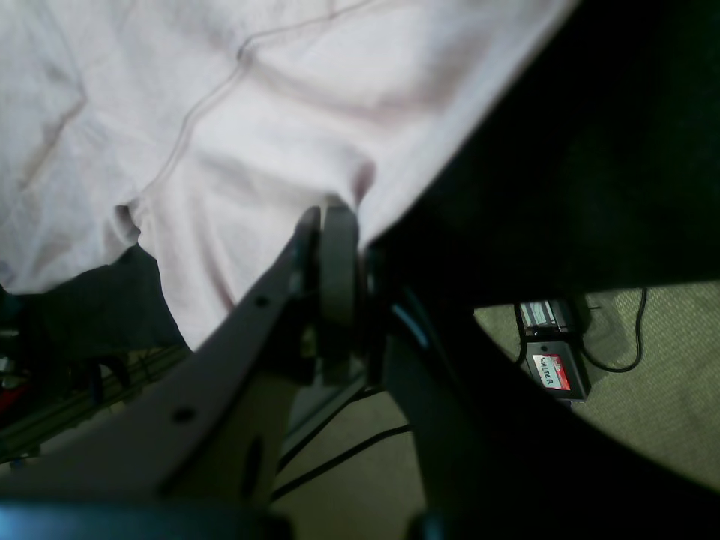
Q1. From where the camera sits, does the spot at (268,40) lie nearer than the spot at (112,52)? Answer in JSON.
A1. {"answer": true}

Q2. is the T-shirt near (168,98) further away than 0.08 meters from cam
Answer in JSON.
A2. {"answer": true}

Q3. Estimate the true distance between the T-shirt near (168,98) and the spot at (22,79). Give it in m. Roughly is fine. Answer in JSON.
A3. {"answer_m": 0.17}

Q4. If I'm looking through this camera, how far away is the spot at (22,79)? Give it in m. Roughly is fine. Answer in JSON.
A4. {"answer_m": 0.25}

